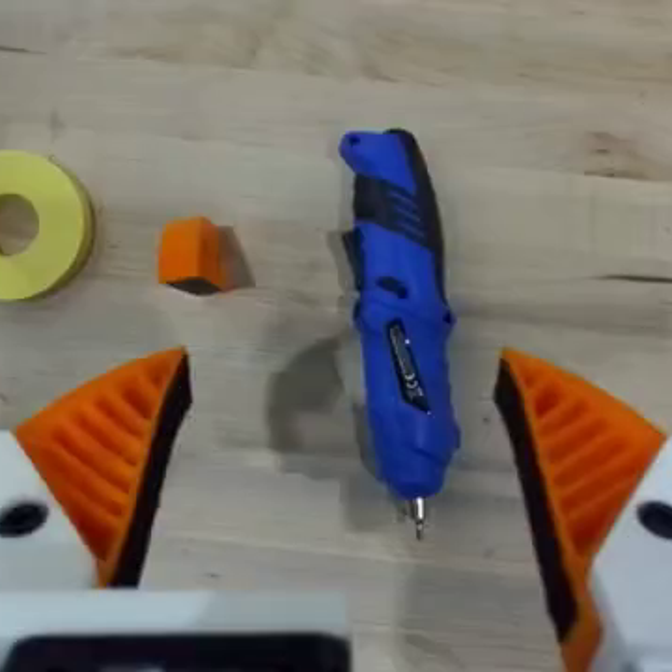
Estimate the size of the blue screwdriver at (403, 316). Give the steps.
Actual span ≈ 20.3 cm
Edges: (378, 134), (429, 498)
Span in pixels = √((429 − 378)² + (498 − 134)²) = 368 px
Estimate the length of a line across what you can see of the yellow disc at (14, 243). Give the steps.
Actual span ≈ 8.7 cm
Edges: (14, 152), (14, 299)
Span in pixels = 299 − 152 = 147 px
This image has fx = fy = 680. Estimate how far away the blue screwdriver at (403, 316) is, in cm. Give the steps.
Depth = focal length × actual span / span in pixels = 680 × 20.3 / 368 = 37.5 cm
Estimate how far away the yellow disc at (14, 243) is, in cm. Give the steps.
Depth = focal length × actual span / span in pixels = 680 × 8.7 / 147 = 40.2 cm
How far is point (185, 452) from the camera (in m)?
0.412
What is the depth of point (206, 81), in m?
0.418
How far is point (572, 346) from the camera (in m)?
0.408
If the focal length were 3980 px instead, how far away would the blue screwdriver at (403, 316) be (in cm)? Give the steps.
Depth = focal length × actual span / span in pixels = 3980 × 20.3 / 368 = 219.5 cm
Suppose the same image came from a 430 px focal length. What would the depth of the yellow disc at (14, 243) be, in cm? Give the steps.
Depth = focal length × actual span / span in pixels = 430 × 8.7 / 147 = 25.4 cm
